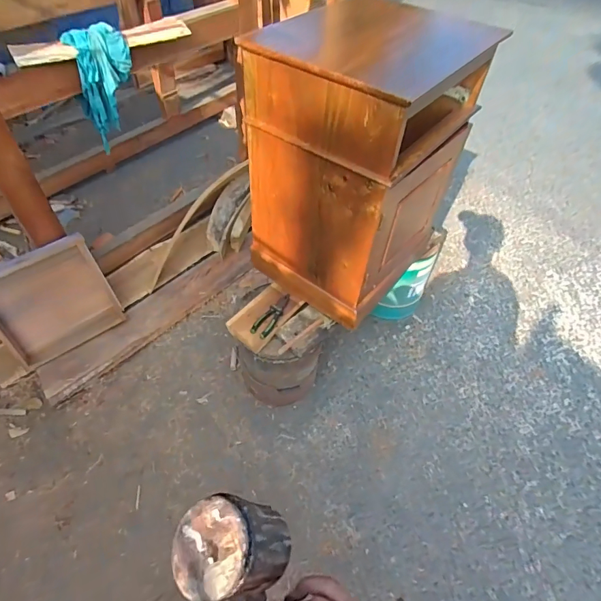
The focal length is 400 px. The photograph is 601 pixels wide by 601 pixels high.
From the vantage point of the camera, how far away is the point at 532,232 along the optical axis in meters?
2.45

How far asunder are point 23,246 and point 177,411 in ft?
4.24

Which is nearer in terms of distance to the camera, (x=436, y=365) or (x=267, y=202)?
(x=267, y=202)

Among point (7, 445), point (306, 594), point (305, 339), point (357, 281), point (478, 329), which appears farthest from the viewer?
point (478, 329)

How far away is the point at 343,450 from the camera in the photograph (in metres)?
1.44

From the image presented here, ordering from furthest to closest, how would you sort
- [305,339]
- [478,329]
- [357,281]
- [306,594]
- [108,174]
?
[108,174], [478,329], [305,339], [357,281], [306,594]

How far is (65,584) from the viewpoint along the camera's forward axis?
3.927 ft

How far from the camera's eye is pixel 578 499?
1.38 m

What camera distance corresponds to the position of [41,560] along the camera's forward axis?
1.23 meters

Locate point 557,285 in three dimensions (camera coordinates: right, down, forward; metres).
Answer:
(1.303, -0.076, 2.073)

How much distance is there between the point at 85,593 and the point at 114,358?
29.97 inches

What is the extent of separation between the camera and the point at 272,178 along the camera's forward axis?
1055mm

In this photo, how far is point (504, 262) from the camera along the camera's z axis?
7.116 feet

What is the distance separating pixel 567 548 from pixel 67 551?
1552 millimetres

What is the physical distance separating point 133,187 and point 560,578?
2.55 metres

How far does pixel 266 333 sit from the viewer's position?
1211 millimetres

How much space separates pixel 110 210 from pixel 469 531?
2160 mm

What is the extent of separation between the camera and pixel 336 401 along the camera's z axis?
5.087 ft

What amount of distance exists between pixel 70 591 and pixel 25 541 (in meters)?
0.23

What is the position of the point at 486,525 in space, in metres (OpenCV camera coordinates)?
(0.594, 0.718, 1.317)

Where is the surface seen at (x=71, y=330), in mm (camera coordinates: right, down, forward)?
(-909, 120, 1570)

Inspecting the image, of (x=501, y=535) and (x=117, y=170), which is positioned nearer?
(x=501, y=535)

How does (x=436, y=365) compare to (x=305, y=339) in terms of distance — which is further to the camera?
(x=436, y=365)
